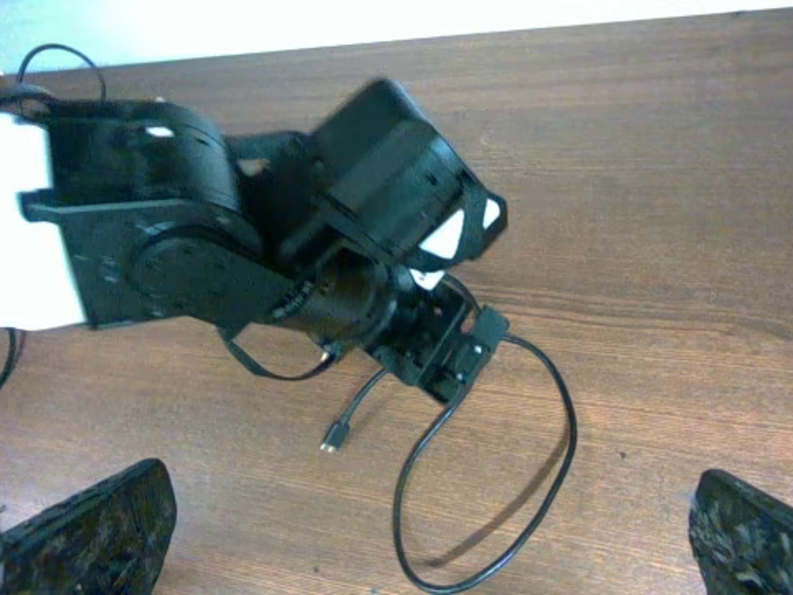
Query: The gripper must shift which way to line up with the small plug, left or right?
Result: Left
